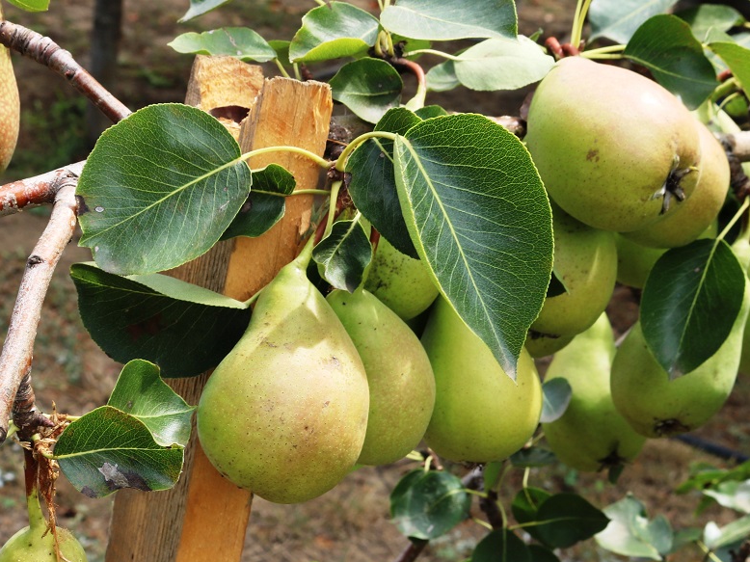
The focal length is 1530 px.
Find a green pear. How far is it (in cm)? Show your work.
Location: (285, 395)
Edge pixels: (274, 502), (307, 248)
Apparent span = sqrt((307 - 274)**2 + (502 - 248)**2) = 256 px
Real span ~ 9.0 cm
Distance = focal length * real span / apparent span = 1530 * 9.0 / 256 = 53.8 cm
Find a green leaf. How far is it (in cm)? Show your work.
Location: (478, 225)
Edge pixels: (443, 118), (515, 375)
Apparent span = sqrt((515 - 443)**2 + (375 - 118)**2) = 267 px
Real span ~ 9.2 cm
Distance = focal length * real span / apparent span = 1530 * 9.2 / 267 = 52.7 cm
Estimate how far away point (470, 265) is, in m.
0.525
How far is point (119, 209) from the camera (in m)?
0.526
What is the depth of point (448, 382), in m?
0.646
